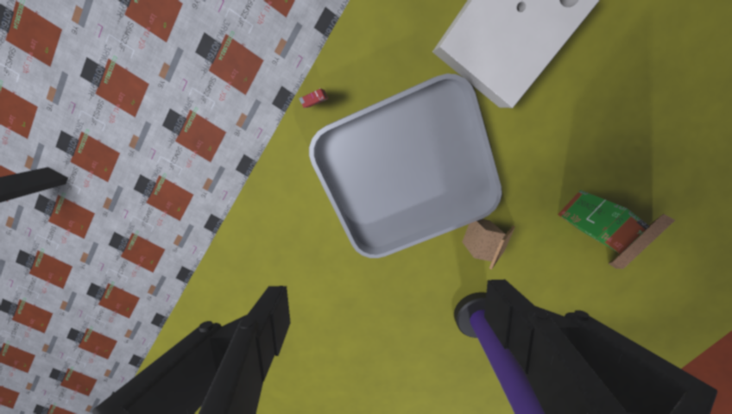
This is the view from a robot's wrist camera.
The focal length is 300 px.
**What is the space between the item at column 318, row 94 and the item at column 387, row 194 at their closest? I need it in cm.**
3 cm

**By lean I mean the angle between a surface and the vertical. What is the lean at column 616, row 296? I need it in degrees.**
90 degrees

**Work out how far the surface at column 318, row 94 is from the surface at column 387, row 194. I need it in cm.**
18 cm

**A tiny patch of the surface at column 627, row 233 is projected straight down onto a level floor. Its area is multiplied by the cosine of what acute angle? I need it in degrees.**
0 degrees

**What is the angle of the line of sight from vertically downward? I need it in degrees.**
20 degrees

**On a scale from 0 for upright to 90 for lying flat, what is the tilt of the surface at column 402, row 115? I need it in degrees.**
90 degrees

